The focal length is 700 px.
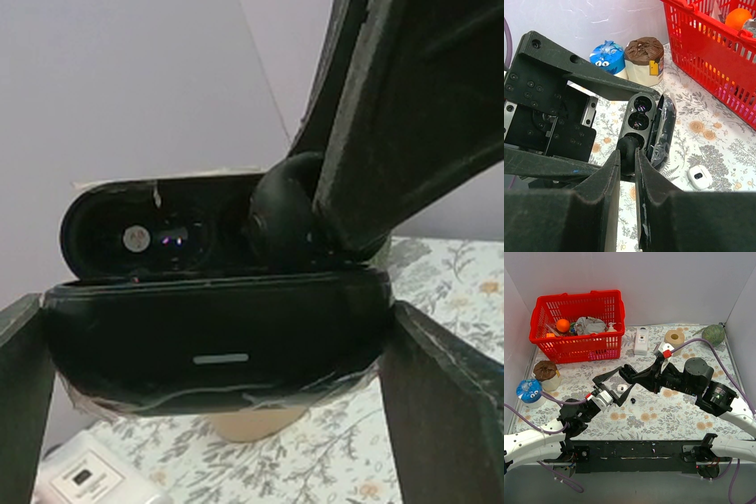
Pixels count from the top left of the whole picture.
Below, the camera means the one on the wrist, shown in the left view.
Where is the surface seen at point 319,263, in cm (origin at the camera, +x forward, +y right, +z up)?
(13.4, 1.3, -0.2)

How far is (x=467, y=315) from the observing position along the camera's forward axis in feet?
2.315

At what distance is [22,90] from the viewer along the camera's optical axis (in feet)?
2.407

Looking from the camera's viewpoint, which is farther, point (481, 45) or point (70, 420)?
point (70, 420)

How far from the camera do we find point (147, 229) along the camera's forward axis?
0.500 feet

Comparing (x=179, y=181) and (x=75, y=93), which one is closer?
(x=179, y=181)

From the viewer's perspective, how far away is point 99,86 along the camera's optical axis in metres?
0.795

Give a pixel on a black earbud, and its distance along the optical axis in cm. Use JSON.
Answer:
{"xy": [281, 204], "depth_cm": 13.7}

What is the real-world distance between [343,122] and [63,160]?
68.9 cm

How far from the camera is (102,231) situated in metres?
0.150

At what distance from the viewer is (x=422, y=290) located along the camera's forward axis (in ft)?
2.544

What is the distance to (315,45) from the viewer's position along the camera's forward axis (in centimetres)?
88.0

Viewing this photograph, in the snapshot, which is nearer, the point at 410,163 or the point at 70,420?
the point at 410,163

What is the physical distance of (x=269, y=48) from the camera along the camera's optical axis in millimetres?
937

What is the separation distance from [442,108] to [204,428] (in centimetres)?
61.3

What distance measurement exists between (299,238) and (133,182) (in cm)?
4.0

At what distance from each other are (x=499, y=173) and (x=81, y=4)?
0.512m

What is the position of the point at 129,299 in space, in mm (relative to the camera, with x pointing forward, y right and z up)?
(126, -22, -8)
